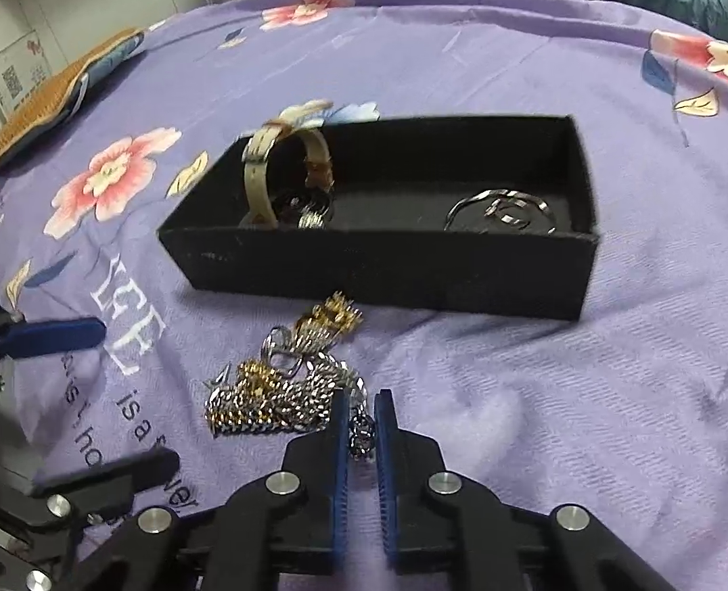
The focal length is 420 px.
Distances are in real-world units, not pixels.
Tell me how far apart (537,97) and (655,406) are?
245 mm

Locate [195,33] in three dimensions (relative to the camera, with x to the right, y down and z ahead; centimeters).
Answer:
(-32.0, -50.3, 63.6)

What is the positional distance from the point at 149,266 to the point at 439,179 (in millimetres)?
179

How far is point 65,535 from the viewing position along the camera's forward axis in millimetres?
82

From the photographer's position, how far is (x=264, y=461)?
0.473 ft

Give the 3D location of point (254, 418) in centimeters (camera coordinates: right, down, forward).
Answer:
(-4.3, 4.9, 15.5)

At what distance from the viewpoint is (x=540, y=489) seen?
0.108 m

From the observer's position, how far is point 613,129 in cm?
22.1

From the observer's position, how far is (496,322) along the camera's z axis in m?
0.157

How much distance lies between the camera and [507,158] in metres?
0.200

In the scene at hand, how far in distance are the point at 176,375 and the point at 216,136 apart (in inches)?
9.59

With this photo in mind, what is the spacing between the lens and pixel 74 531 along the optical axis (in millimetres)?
86

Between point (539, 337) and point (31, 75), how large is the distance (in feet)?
6.273

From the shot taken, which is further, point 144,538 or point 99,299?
point 99,299

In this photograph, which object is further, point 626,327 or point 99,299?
point 99,299

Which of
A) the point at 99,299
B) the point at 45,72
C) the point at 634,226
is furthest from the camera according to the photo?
the point at 45,72

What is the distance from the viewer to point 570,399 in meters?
0.125

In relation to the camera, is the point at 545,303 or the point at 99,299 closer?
the point at 545,303

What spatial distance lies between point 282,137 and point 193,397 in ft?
0.433

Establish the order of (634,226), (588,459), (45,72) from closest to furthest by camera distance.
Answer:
(588,459)
(634,226)
(45,72)

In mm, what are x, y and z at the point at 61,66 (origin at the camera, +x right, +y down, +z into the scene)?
(-1373, -1046, 1301)

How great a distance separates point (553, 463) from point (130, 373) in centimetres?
19.4

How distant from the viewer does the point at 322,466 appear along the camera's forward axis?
90mm
